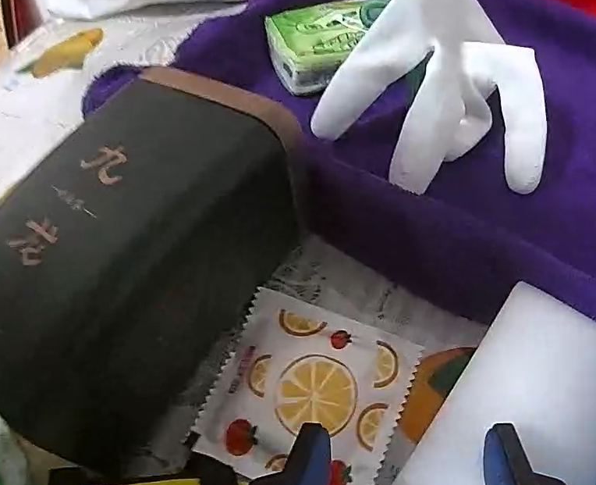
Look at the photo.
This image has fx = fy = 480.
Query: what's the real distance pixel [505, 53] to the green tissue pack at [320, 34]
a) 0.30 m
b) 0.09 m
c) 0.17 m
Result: b) 0.09 m
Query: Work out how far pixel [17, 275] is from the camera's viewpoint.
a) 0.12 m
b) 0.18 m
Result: a) 0.12 m
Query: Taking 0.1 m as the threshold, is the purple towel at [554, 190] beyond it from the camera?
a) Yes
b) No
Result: a) Yes
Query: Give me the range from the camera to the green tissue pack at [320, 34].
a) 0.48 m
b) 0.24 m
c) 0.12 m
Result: b) 0.24 m
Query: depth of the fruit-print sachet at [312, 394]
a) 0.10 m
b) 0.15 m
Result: b) 0.15 m
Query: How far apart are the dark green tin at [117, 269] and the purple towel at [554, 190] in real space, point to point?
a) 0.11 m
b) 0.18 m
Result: b) 0.18 m
